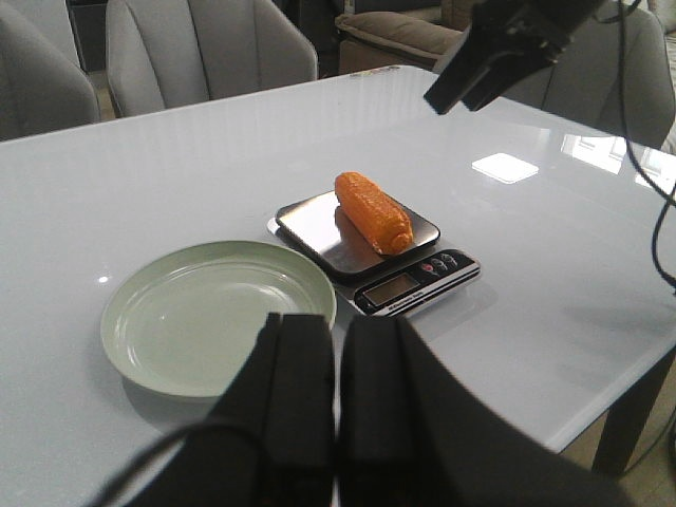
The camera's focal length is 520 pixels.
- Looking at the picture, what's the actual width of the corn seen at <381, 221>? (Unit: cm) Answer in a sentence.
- The real width of the corn seen at <381, 221> is roughly 4.3 cm.
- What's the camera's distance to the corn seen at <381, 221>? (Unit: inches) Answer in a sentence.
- From the lens, the corn seen at <381, 221> is about 19.2 in away.
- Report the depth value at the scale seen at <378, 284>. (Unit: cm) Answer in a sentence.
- From the viewpoint of this photo, the scale seen at <378, 284> is 48.9 cm away.
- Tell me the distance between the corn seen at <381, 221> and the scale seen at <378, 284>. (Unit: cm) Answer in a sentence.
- The straight-line distance between the corn seen at <381, 221> and the scale seen at <378, 284> is 6.0 cm.
